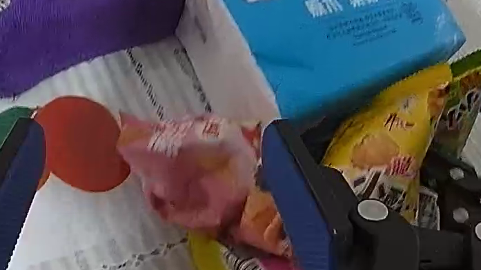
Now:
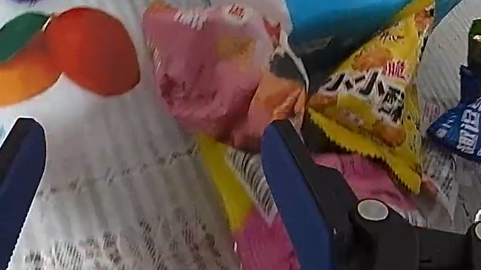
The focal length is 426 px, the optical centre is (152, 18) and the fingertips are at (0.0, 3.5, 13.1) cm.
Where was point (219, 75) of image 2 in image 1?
[205, 189]
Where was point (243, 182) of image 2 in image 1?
out of view
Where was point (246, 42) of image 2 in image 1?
[226, 158]
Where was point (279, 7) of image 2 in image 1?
[266, 98]
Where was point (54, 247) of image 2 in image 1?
out of view
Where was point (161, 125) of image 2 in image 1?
[153, 219]
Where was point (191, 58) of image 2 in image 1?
[174, 177]
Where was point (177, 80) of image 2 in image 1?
[163, 197]
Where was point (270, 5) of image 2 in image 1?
[258, 94]
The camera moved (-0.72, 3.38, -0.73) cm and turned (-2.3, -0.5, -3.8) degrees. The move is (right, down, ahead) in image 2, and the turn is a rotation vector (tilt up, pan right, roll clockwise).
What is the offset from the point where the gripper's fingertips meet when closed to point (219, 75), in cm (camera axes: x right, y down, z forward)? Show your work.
Same point in image 1: (205, 189)
Lens distortion: too large to triangulate
Depth ≈ 15.6 cm
Right of the camera = (x - centre x) * depth / focal length = (219 - 152) * 15.6 / 426 = 2.5 cm
Down from the camera = (y - centre y) * depth / focal length = (75 - 18) * 15.6 / 426 = 2.1 cm
From the fingertips = (right, down, depth) - fingertips = (2.5, 2.1, 15.6) - (0.0, 3.5, 13.1) = (2.5, -1.4, 2.5) cm
Between the fingers? no
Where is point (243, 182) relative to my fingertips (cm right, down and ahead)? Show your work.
Same point in image 1: out of view, so can't triangulate
Depth ≈ 14.5 cm
Right of the camera ≈ 3.3 cm
Down from the camera ≈ 6.0 cm
From the fingertips = (right, down, depth) - fingertips = (3.3, 6.0, 14.5) - (0.0, 3.5, 13.1) = (3.3, 2.5, 1.4) cm
Between the fingers? no
